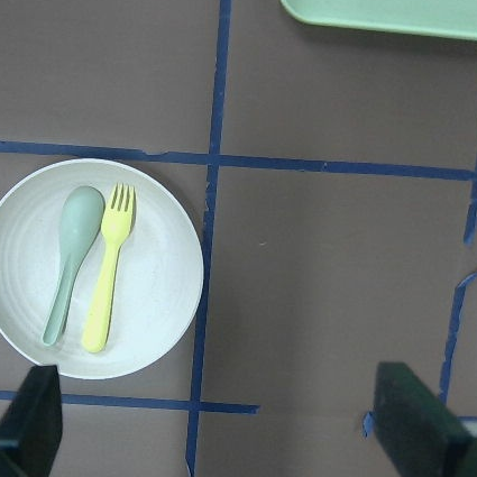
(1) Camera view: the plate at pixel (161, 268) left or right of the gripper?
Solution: Should be left.
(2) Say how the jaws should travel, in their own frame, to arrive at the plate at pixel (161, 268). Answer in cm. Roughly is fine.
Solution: Go 4 cm left, 5 cm down and 32 cm forward.
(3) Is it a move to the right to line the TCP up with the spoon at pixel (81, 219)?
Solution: no
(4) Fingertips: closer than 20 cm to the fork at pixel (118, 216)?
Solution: no
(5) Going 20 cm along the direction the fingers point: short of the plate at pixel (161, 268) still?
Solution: yes
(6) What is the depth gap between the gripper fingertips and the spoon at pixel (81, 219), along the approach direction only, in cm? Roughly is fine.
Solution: Estimated 31 cm.
